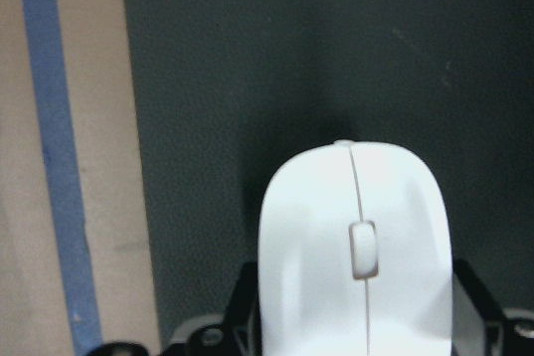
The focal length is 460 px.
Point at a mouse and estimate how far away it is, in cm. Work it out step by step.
Location: (356, 267)
Edges: (258, 248), (449, 248)
Span in the image = 449 - 258 = 191 px
Physical span ~ 5.6 cm
Depth = focal length * physical span / span in the image = 460 * 5.6 / 191 = 13.5 cm
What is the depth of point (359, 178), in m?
0.131
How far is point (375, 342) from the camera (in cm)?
13.2
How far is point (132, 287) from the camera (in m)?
0.157
